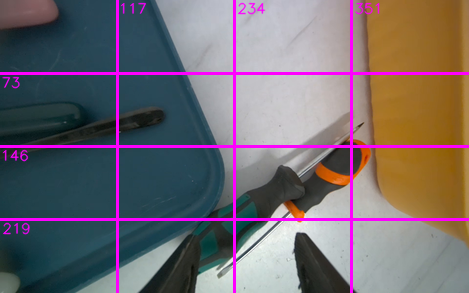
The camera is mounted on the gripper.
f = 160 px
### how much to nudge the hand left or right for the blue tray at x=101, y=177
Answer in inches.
Left: 3.6 inches.

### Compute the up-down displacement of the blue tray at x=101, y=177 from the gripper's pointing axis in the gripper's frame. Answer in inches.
Up: 0.9 inches.

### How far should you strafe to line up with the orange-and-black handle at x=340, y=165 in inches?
Right: 2.9 inches.

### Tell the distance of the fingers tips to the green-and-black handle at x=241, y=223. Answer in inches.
0.4 inches.

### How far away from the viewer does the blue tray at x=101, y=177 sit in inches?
4.2 inches.

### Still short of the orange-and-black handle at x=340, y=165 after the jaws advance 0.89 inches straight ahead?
Yep.

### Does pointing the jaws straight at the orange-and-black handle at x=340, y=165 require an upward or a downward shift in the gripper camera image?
Up.

